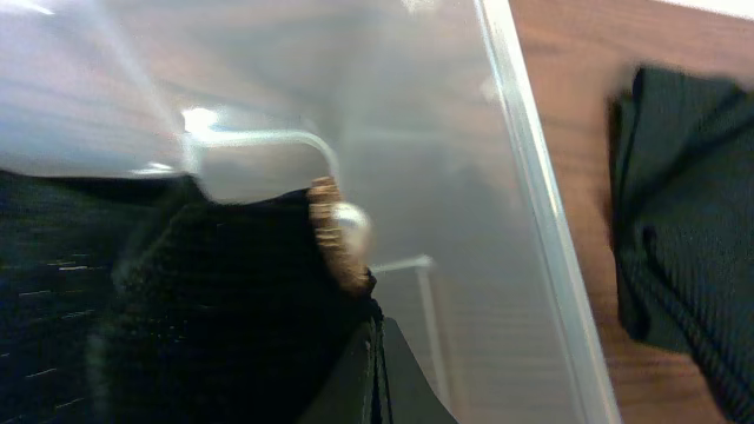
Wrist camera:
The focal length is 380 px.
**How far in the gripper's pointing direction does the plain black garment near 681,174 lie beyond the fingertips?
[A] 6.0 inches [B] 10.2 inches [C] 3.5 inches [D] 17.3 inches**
[A] 6.0 inches

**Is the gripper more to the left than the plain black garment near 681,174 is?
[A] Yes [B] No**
[A] Yes

